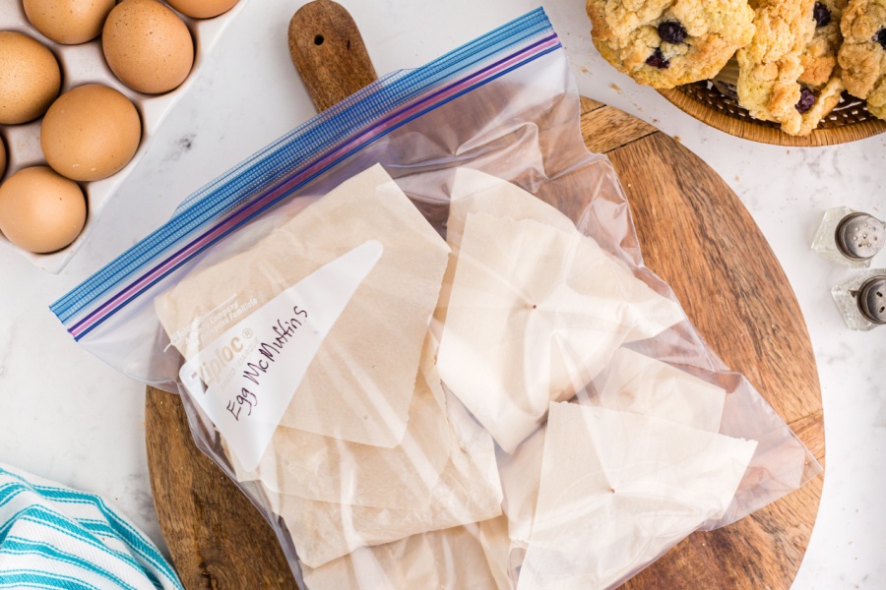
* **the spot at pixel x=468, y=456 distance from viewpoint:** 42 centimeters
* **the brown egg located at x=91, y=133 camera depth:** 46 centimeters
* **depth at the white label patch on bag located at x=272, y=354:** 42 centimeters
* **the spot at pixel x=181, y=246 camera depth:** 44 centimeters
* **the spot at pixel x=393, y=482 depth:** 42 centimeters
